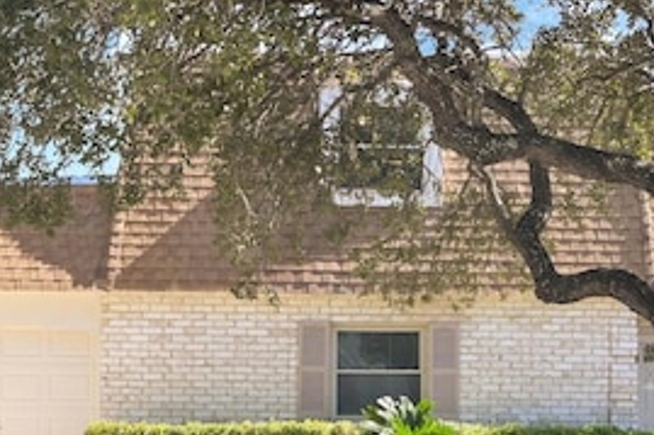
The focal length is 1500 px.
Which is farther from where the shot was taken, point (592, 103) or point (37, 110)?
point (592, 103)

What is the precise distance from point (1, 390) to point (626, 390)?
8159 millimetres

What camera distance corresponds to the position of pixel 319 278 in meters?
19.1

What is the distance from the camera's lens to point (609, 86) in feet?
47.7

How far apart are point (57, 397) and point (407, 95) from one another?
7639 mm

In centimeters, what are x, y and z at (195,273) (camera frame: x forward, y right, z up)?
(1910, -167, -71)

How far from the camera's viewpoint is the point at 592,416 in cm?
1914

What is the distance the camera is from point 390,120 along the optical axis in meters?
14.4

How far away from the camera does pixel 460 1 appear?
12.5 m

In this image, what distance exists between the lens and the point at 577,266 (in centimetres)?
1917

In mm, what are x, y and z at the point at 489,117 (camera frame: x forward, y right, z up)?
(15013, 1611, 980)

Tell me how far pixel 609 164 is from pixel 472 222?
3854 millimetres

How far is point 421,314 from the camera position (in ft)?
63.2

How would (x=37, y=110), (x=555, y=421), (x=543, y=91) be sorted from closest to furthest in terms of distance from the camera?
(x=37, y=110) < (x=543, y=91) < (x=555, y=421)

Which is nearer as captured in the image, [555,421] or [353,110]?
[353,110]

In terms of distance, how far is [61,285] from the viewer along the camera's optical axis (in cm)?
1923

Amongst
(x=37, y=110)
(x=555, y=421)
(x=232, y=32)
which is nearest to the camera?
(x=232, y=32)

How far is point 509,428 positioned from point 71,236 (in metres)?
6.35

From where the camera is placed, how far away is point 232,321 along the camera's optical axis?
19.2 m

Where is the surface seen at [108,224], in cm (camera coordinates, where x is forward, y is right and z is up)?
(2007, -292, -10)

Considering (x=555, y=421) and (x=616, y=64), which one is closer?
(x=616, y=64)

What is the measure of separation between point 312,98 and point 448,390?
6726 mm

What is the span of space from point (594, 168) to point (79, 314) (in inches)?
406
